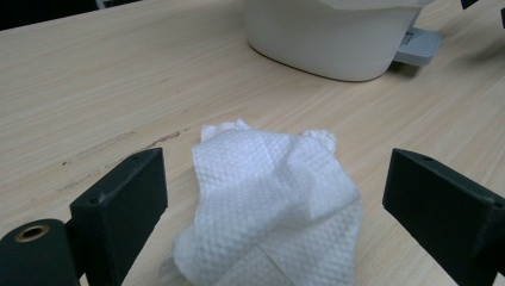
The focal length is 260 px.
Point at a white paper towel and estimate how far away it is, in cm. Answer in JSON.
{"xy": [292, 212], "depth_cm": 11.8}
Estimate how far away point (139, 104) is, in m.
0.245
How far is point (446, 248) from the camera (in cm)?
7.4
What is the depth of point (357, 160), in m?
0.199
